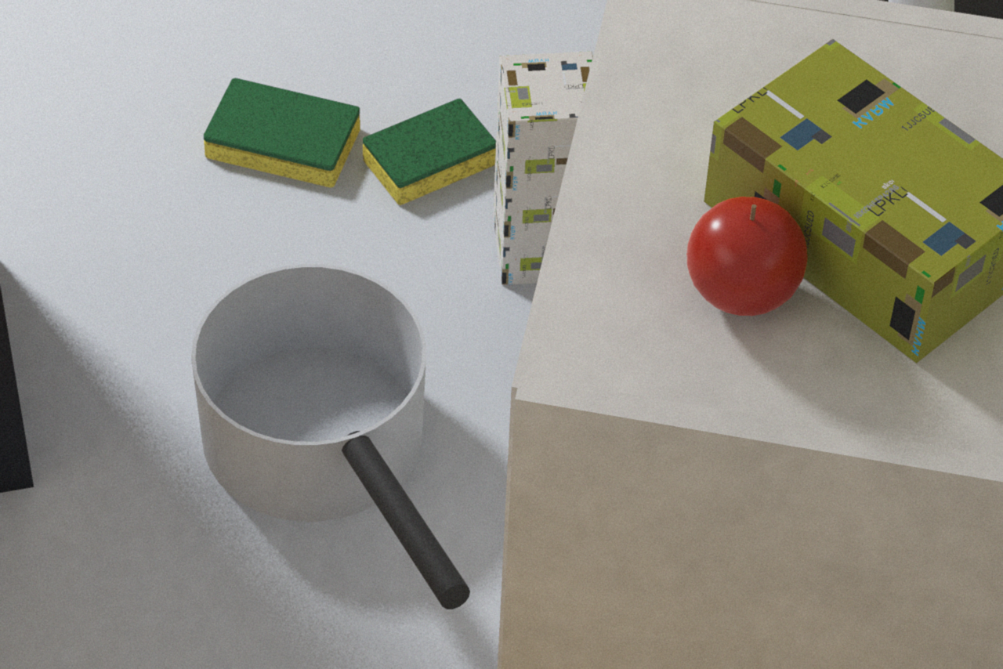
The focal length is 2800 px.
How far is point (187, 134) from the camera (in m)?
2.296
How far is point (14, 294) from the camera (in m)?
2.180
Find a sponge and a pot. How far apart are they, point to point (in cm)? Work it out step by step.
Sponge: pixel (429, 151), depth ~ 225.4 cm
Pot: pixel (315, 388), depth ~ 212.4 cm
Difference in the image plane ~ 20.5 cm
Depth difference = 225.4 - 212.4 = 13.0 cm
Straight-line distance = sqrt(difference in the image plane**2 + depth difference**2) = sqrt(20.5**2 + 13.0**2) = 24.3 cm
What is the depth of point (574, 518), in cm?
156.0
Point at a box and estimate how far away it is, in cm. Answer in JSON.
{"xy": [533, 153], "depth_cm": 208.7}
